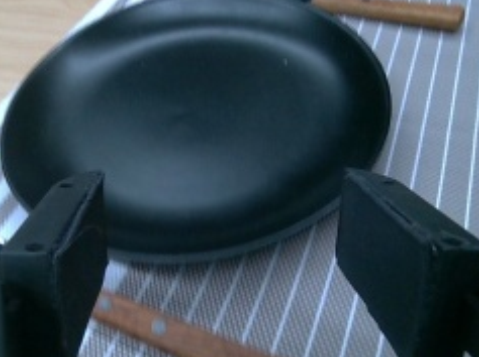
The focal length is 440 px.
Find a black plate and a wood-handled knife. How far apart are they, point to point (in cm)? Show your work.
Black plate: at (195, 115), depth ≈ 26.5 cm
Wood-handled knife: at (389, 13), depth ≈ 29.7 cm
Difference across the image ≈ 15.2 cm
Depth difference = 29.7 − 26.5 = 3.2 cm
Distance = √(difference across the image² + depth difference²) = √(15.2² + 3.2²) = 15.5 cm
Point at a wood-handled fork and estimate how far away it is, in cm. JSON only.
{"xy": [195, 339], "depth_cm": 17.7}
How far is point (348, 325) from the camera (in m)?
0.181
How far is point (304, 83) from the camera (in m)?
0.265
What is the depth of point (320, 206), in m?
0.194
